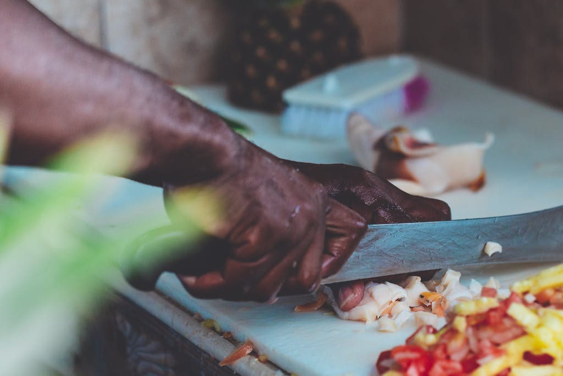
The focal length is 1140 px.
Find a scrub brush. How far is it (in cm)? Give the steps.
Location: (353, 96)
Edge pixels: (281, 118), (423, 77)
Span in pixels = √((423 - 281)² + (118 - 77)²) = 148 px
True span ≈ 15.5 cm
Depth = focal length · true span / span in pixels = 1140 · 15.5 / 148 = 119.4 cm
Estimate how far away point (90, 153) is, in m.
0.63
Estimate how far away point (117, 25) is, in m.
1.29
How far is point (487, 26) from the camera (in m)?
1.39
